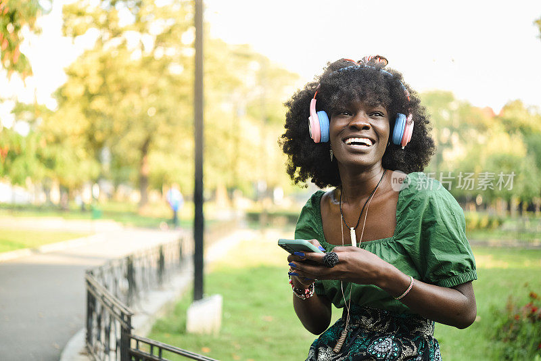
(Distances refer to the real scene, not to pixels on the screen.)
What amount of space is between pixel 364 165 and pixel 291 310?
7212 millimetres

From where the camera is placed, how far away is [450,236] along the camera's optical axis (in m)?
1.79

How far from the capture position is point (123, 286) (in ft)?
25.7

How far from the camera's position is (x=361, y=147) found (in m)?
2.01

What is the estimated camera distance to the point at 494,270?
455 inches

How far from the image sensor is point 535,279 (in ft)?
25.1

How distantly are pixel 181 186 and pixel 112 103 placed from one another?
1561cm

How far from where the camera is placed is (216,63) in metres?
30.7

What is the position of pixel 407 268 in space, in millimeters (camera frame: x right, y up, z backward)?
(487, -311, -1881)

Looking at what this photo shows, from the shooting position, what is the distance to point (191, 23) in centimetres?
2695

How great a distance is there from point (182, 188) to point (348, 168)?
42.9m

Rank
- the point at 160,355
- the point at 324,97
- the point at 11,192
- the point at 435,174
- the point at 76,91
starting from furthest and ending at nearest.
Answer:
1. the point at 11,192
2. the point at 76,91
3. the point at 435,174
4. the point at 160,355
5. the point at 324,97

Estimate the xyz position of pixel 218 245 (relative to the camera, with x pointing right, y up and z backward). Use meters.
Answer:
(-1.87, -2.30, -18.86)

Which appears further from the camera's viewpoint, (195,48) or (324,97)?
(195,48)

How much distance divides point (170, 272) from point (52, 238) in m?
9.67

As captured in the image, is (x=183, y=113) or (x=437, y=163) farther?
(x=183, y=113)

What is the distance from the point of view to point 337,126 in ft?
6.84

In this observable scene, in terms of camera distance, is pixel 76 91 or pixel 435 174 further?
pixel 76 91

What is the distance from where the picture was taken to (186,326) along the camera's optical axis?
7188 mm

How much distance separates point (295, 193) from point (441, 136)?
4476cm

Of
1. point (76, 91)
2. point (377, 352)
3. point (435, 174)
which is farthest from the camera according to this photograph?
point (76, 91)

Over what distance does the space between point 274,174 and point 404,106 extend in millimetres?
42271

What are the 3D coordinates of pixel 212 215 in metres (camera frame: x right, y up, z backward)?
(-4.60, -2.82, -42.09)
